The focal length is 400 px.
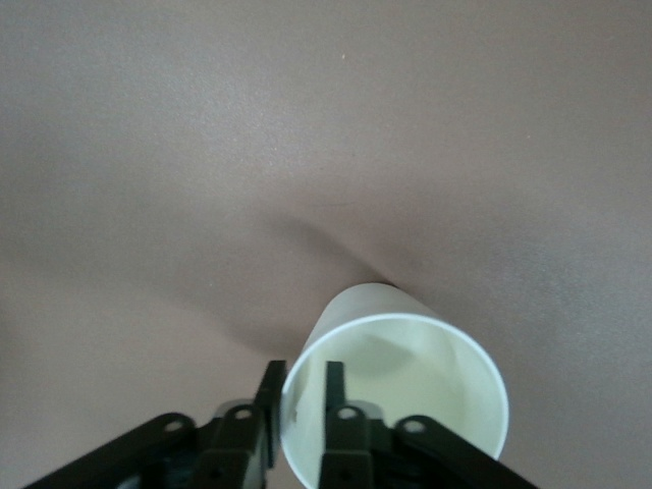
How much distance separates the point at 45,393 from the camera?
22.8cm

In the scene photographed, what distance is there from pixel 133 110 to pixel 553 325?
246 millimetres

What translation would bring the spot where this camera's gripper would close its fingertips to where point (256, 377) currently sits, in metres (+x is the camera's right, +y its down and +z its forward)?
(-0.031, 0.010, 0.057)

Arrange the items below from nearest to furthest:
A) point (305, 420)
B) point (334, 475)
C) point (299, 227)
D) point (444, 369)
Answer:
point (334, 475), point (305, 420), point (444, 369), point (299, 227)

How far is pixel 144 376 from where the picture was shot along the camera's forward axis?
0.224 meters

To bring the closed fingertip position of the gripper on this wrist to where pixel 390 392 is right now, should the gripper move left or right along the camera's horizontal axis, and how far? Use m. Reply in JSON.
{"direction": "right", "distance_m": 0.042}

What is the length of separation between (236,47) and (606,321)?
0.779ft

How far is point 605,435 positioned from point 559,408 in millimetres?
31

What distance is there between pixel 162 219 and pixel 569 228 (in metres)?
0.212

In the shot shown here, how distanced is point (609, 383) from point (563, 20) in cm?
18.9

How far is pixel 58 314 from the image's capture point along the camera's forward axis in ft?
0.720

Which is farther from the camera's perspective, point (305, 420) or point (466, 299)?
point (466, 299)

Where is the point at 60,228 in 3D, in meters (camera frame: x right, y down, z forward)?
(-0.145, -0.011, 0.211)

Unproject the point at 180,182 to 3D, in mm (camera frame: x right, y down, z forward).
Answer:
(-77, -34, 205)

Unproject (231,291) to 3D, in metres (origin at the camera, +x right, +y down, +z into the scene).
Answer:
(-0.053, 0.023, 0.213)

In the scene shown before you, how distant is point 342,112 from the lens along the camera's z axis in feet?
0.642

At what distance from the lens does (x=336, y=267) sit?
8.23 inches

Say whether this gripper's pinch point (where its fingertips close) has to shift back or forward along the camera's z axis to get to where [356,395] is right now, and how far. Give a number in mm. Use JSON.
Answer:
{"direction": "forward", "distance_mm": 42}

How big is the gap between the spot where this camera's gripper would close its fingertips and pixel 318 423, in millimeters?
12

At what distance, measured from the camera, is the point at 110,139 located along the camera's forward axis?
20.2 centimetres

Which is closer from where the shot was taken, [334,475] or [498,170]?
[334,475]

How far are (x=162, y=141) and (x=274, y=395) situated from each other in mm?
142

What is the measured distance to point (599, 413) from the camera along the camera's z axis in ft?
0.712

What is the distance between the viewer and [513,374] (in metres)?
0.215

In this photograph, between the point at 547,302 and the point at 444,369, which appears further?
the point at 547,302

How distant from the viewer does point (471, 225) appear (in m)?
0.203

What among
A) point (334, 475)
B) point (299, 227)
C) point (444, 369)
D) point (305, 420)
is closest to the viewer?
point (334, 475)
